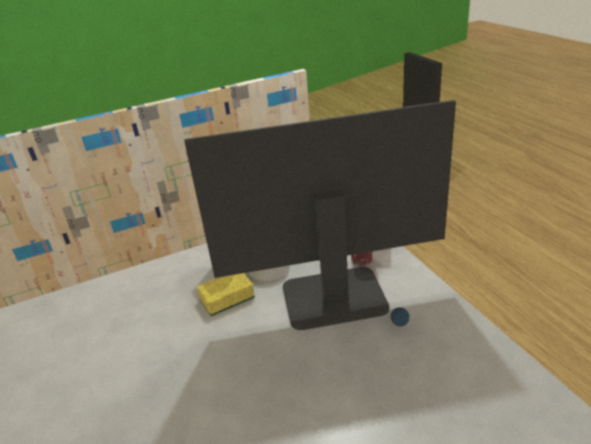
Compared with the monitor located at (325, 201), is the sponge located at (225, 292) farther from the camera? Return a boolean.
true

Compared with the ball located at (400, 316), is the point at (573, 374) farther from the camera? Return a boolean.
true

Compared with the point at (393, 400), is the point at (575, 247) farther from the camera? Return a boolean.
true

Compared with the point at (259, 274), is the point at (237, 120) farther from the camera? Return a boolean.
true

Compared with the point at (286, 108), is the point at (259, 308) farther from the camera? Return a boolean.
false

